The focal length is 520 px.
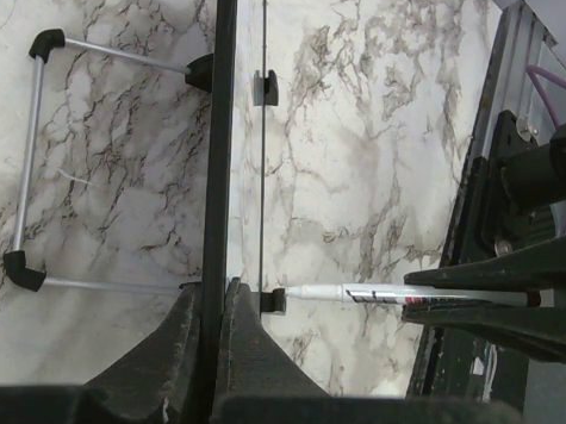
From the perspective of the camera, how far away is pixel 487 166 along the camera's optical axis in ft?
1.873

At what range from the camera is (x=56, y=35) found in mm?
307

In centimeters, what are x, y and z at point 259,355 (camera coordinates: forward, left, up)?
(9.4, 0.5, -2.6)

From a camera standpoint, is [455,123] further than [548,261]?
Yes

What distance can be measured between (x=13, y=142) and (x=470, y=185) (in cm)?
43.8

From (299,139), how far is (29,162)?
0.213 m

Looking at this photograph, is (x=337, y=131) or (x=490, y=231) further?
(x=490, y=231)

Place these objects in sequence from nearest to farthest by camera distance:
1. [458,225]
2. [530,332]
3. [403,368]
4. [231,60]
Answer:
[231,60], [530,332], [403,368], [458,225]

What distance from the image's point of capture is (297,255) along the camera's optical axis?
1.271 feet

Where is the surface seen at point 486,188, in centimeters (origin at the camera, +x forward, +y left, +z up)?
(55.7, -21.1, 2.4)

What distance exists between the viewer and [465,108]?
0.595m

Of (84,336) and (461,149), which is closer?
(84,336)

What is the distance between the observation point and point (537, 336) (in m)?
0.224

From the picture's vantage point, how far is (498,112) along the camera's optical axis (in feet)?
2.051

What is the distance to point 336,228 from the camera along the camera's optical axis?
421 mm

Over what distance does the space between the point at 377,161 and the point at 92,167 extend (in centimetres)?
26.2

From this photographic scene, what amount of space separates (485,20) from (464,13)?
0.048 m

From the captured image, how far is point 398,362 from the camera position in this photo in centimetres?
42.4

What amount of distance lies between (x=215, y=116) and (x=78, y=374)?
0.654 ft

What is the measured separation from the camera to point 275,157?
40.2cm

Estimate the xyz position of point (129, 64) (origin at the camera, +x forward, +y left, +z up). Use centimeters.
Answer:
(34.0, 10.3, 9.8)

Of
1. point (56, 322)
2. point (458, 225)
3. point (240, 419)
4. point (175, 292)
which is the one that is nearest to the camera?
point (240, 419)

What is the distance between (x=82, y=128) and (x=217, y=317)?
0.760 feet
